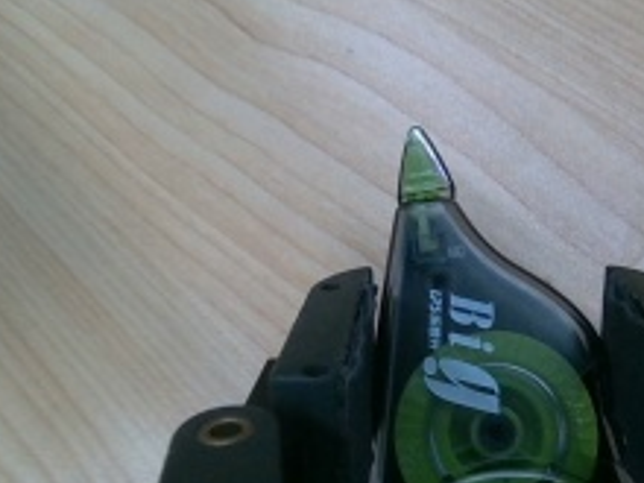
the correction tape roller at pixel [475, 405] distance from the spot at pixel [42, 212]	12 cm
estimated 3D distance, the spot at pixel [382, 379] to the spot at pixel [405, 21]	10 cm
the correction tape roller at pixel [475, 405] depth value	8 cm
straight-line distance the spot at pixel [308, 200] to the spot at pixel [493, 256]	6 cm
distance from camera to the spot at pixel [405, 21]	16 cm
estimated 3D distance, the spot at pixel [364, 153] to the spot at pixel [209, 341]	5 cm
